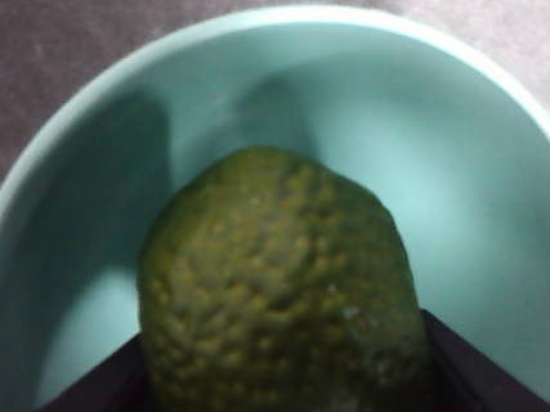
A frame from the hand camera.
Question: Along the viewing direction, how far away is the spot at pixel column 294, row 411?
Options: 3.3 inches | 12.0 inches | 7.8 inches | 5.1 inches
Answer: 3.3 inches

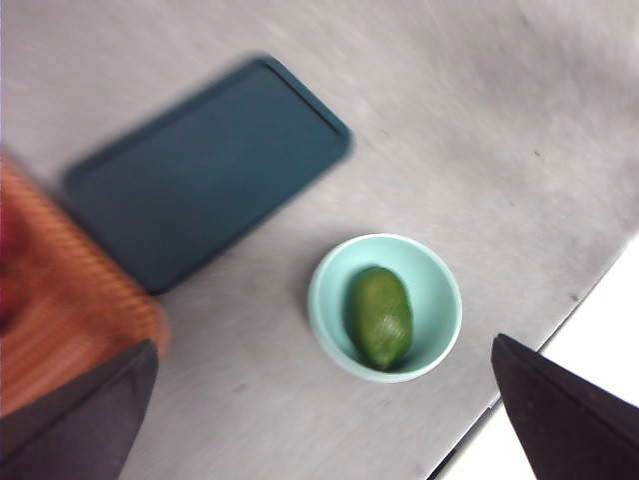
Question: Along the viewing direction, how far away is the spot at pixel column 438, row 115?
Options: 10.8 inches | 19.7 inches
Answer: 19.7 inches

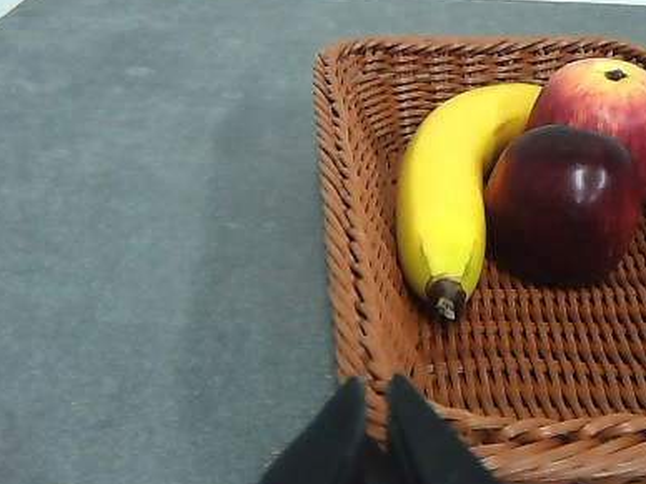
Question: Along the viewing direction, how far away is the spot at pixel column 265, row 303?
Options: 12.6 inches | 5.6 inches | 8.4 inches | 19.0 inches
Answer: 12.6 inches

